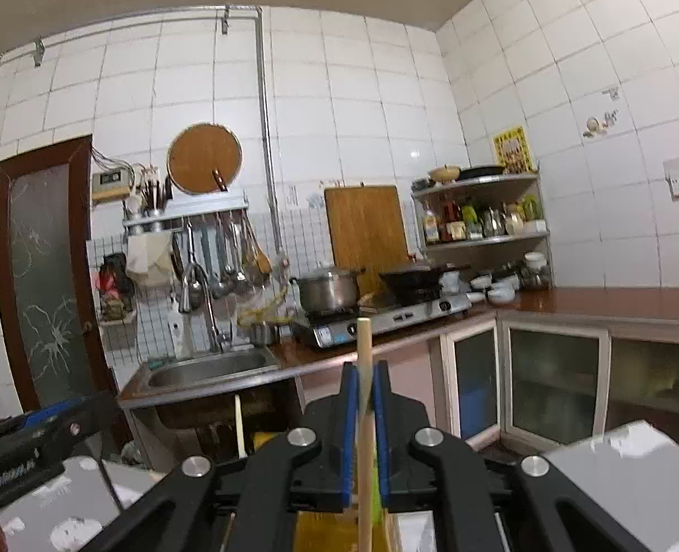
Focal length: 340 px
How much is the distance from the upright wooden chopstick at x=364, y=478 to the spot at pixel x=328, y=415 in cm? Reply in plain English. The distance is about 4 centimetres.
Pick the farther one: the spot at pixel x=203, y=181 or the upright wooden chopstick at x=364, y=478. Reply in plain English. The spot at pixel x=203, y=181, it's more distant.
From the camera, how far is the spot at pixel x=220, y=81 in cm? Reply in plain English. Looks like 154 centimetres.
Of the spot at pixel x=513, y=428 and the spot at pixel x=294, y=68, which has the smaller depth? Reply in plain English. It looks like the spot at pixel x=513, y=428 is nearer.
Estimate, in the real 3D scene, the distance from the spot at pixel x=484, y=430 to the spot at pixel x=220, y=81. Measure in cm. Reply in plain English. Best guess: 221 centimetres.
